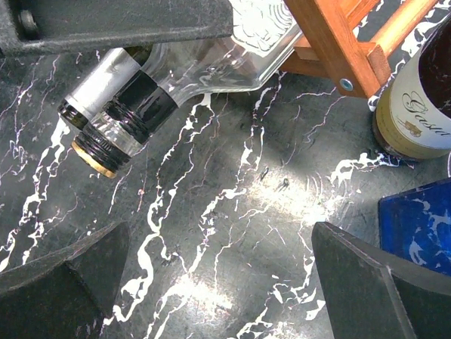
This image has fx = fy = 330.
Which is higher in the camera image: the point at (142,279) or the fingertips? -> the fingertips
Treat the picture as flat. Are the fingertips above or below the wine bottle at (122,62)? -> below
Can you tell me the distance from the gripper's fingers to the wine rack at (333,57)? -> approx. 9.3 cm
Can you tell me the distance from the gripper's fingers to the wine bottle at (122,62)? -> approx. 16.8 cm
